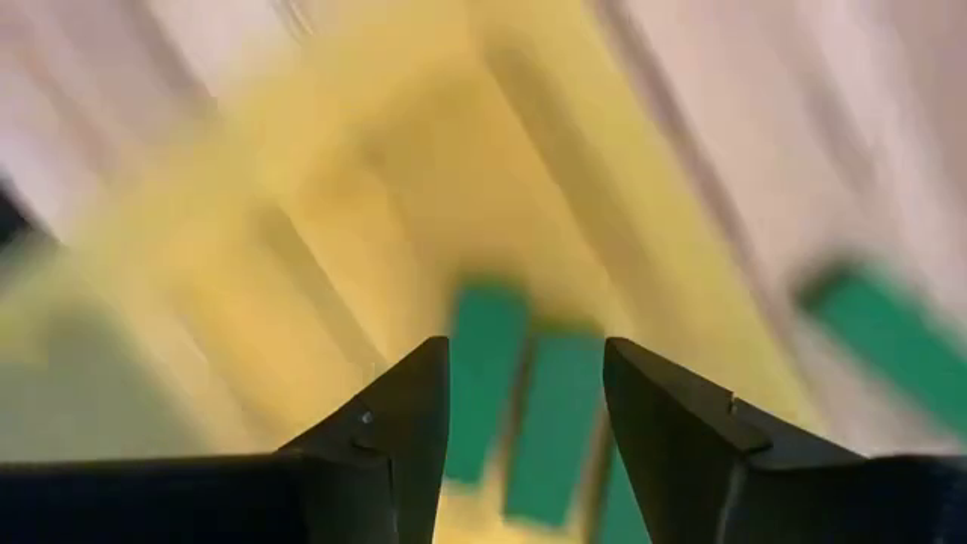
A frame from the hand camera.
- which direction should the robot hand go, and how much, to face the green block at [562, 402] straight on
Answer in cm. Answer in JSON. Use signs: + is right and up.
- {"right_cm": 1, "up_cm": -4}
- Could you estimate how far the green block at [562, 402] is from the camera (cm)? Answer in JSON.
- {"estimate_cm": 17}
